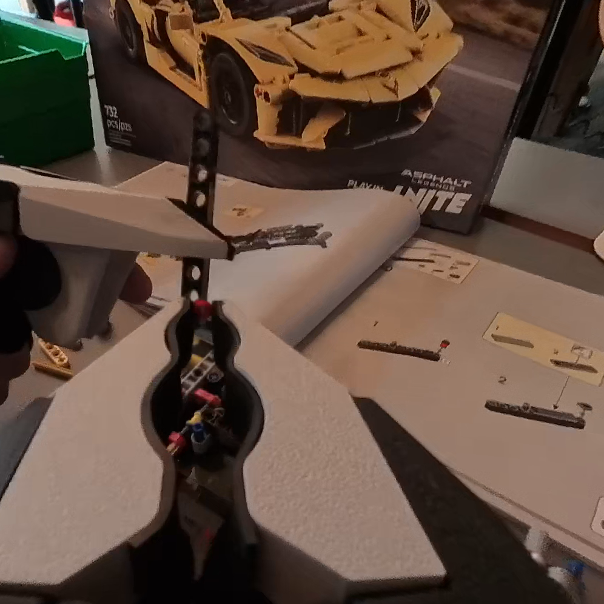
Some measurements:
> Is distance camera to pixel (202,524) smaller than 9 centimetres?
No
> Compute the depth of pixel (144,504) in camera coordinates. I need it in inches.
I'd say 2.7 inches.
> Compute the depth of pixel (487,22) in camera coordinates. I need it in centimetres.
Estimated at 34.8 centimetres.
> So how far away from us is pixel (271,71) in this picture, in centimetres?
Estimated at 41.5 centimetres.
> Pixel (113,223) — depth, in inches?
Around 5.7 inches.
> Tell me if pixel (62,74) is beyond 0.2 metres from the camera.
Yes
